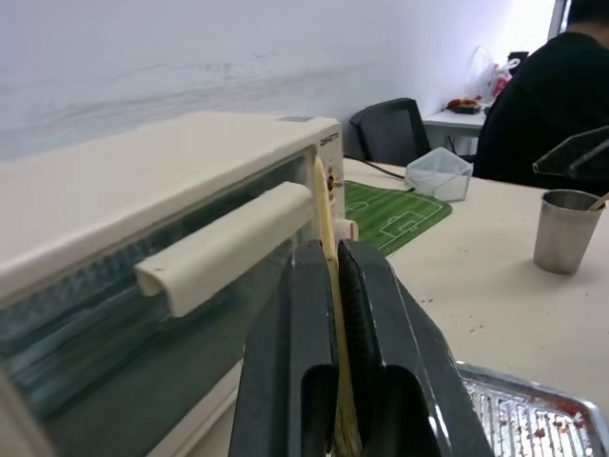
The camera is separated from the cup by 402 millimeters.
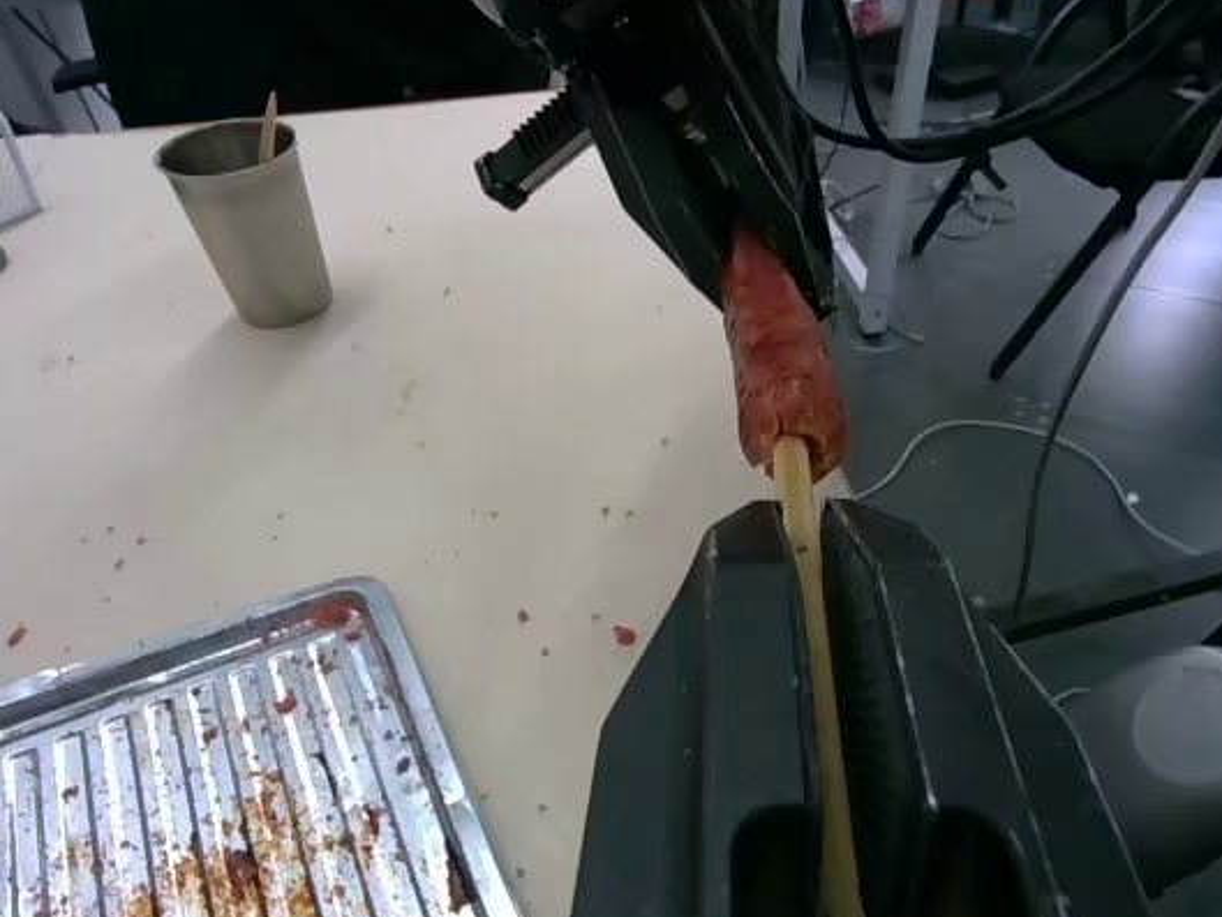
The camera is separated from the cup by 416 millimeters.
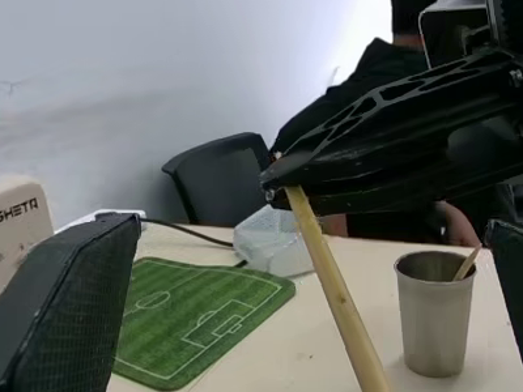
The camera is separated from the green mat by 507 millimeters.
